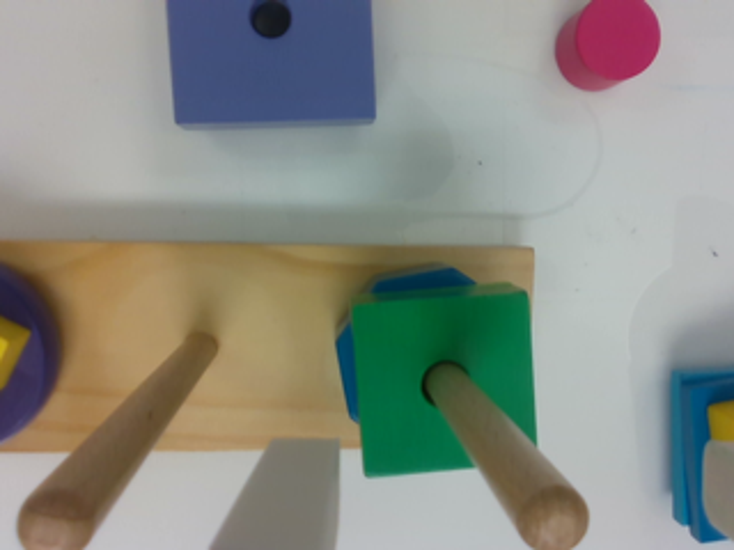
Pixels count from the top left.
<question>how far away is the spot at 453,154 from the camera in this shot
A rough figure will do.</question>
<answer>The spot at 453,154 sits about 0.31 meters away.</answer>
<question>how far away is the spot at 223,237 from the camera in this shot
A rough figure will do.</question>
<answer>The spot at 223,237 sits about 0.31 meters away.</answer>
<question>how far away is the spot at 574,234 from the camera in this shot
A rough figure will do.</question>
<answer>The spot at 574,234 sits about 0.32 meters away.</answer>
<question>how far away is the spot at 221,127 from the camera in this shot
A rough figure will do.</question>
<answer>The spot at 221,127 sits about 0.29 meters away.</answer>
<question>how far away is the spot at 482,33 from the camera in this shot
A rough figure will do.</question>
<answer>The spot at 482,33 sits about 0.31 meters away.</answer>
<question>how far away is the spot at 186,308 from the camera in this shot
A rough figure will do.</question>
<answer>The spot at 186,308 sits about 0.29 meters away.</answer>
